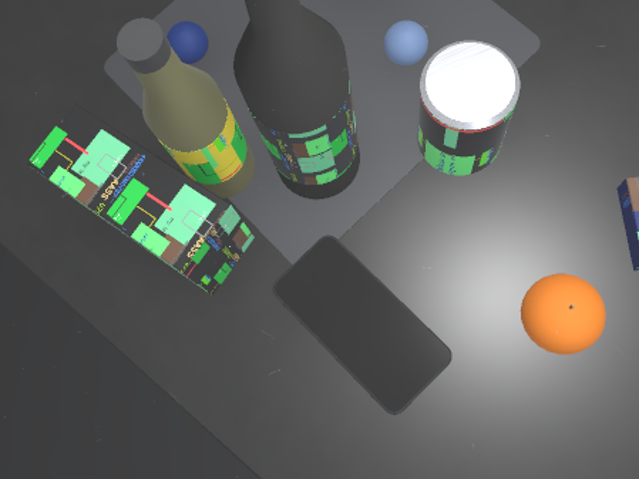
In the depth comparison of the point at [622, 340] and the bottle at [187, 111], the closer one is the bottle at [187, 111].
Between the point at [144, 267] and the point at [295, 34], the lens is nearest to the point at [295, 34].
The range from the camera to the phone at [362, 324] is 0.622 m.
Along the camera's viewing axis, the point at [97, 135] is 0.592 m out.
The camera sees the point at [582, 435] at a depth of 0.593 m.
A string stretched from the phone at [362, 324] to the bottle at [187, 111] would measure 0.230 m.
